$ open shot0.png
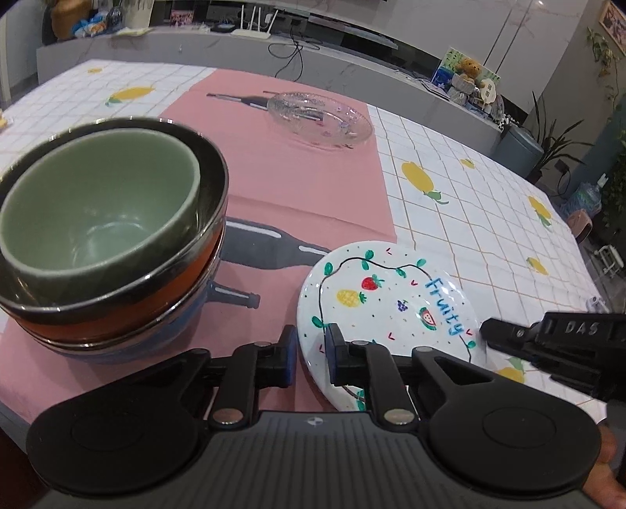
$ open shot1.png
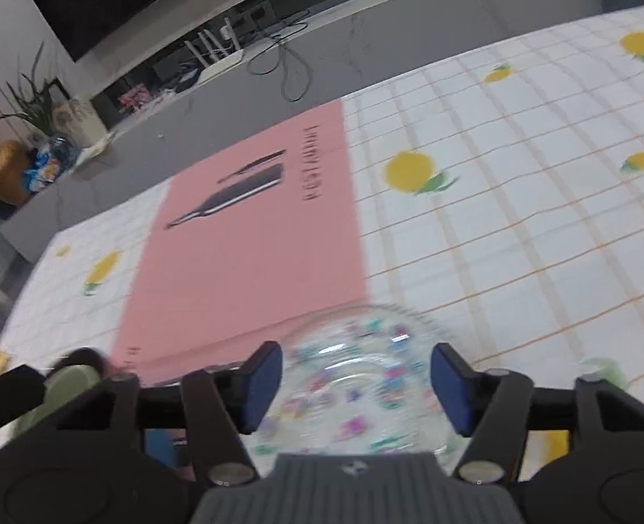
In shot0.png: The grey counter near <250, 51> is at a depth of 109.3 cm.
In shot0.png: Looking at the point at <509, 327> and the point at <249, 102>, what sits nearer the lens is the point at <509, 327>.
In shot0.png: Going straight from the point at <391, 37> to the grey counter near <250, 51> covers 74.6 cm.
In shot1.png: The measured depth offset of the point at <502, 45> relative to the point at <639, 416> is 37.9 cm.
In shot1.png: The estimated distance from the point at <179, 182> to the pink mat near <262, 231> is 25.1 cm.
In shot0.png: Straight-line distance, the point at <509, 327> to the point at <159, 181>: 24.4 cm.
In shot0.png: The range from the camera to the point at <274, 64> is 114.5 cm.
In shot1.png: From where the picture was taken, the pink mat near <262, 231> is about 38.7 cm away.
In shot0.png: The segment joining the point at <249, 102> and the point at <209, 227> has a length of 33.7 cm.
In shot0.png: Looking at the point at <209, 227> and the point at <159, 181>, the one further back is the point at <159, 181>.
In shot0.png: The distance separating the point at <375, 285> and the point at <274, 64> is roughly 136.0 cm.
